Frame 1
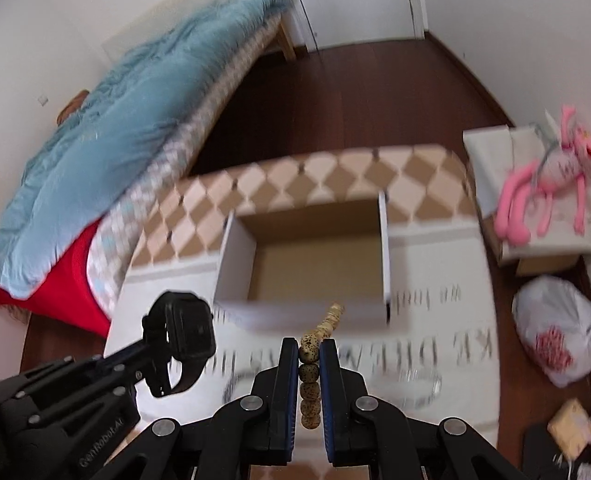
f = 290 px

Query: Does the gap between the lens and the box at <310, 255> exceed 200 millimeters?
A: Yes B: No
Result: A: Yes
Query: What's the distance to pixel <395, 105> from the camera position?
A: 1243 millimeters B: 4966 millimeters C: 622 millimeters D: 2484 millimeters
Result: A: 1243 millimeters
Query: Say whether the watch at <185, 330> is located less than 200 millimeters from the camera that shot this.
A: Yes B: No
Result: A: Yes
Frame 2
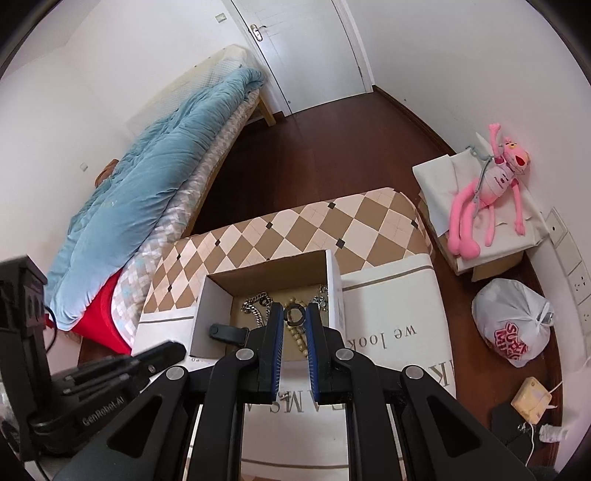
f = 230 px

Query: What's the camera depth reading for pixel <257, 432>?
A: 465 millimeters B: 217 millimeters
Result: B: 217 millimeters
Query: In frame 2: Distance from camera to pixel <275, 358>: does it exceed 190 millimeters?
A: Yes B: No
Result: B: No
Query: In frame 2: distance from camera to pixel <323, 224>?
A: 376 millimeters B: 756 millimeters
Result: A: 376 millimeters
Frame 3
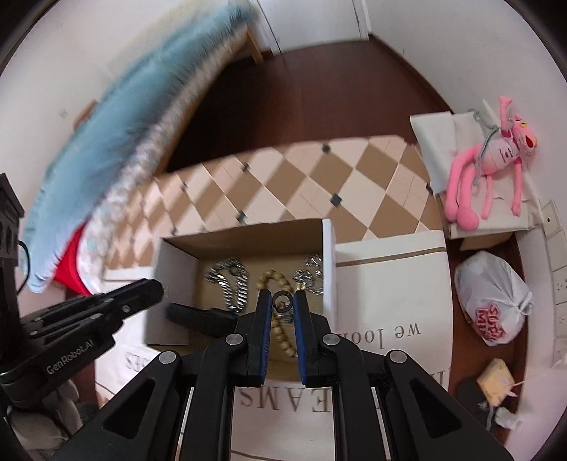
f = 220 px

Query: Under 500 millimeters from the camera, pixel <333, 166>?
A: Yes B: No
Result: A: Yes
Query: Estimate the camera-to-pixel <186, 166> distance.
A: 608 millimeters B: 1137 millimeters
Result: B: 1137 millimeters
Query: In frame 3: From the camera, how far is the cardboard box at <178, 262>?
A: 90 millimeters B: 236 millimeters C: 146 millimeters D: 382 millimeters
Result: B: 236 millimeters
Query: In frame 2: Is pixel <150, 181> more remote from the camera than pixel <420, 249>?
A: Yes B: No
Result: A: Yes
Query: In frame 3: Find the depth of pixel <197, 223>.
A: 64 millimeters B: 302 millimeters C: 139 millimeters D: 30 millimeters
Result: B: 302 millimeters
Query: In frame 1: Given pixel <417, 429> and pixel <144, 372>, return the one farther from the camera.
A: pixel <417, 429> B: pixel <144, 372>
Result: B: pixel <144, 372>
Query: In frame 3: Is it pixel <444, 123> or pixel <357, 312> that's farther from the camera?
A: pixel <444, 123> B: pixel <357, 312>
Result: A: pixel <444, 123>
